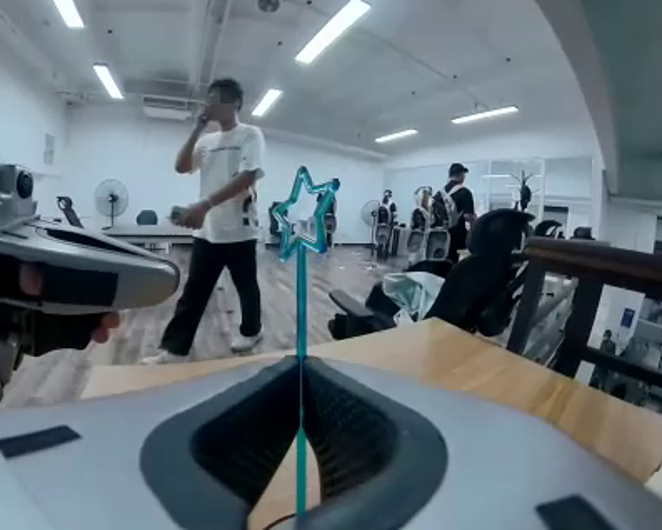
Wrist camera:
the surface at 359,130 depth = 5.77 meters.
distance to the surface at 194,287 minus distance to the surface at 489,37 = -0.89 meters.
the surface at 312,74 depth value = 3.80 meters.
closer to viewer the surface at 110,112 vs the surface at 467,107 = The surface at 110,112.
